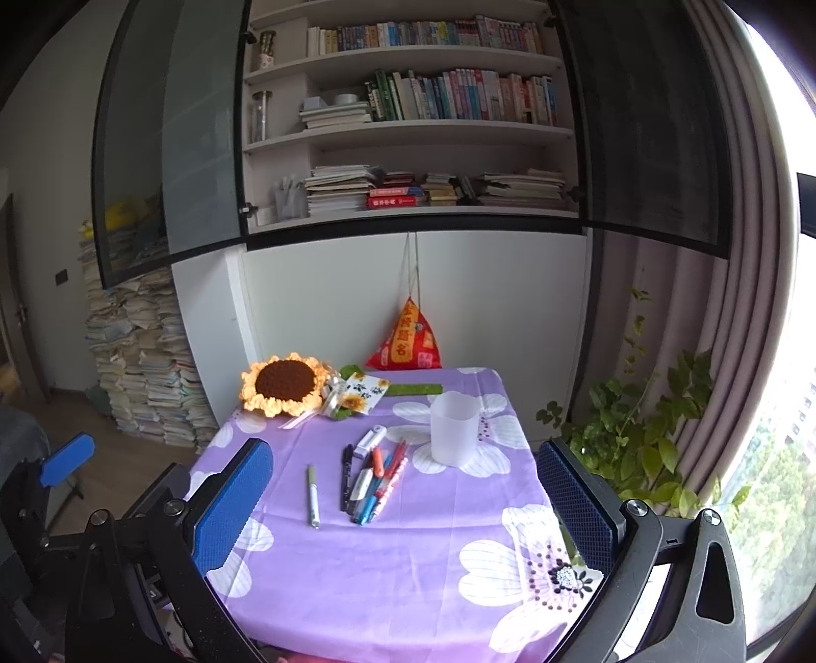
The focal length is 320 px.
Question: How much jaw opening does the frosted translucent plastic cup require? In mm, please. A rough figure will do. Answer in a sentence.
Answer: Measured across, the frosted translucent plastic cup comes to 71 millimeters.

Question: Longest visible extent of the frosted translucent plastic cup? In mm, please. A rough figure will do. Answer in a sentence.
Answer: The maximum extent of the frosted translucent plastic cup is roughly 118 millimeters.

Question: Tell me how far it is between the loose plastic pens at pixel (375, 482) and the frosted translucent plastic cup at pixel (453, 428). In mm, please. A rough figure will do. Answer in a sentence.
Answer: The distance from the loose plastic pens to the frosted translucent plastic cup is 139 millimeters.

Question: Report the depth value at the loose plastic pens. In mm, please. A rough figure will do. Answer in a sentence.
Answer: The picture puts the loose plastic pens at a depth of 428 millimeters.

